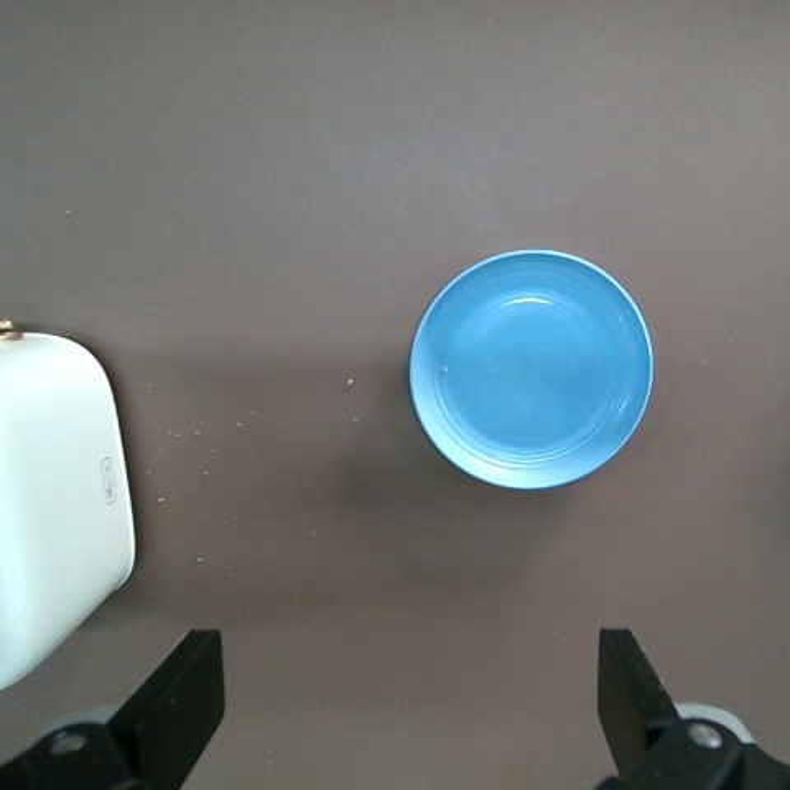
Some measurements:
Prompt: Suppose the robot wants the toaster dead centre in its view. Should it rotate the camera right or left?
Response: left

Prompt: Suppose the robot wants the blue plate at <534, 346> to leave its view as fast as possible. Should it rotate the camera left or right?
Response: left

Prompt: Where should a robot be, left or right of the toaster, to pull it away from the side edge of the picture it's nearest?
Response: right

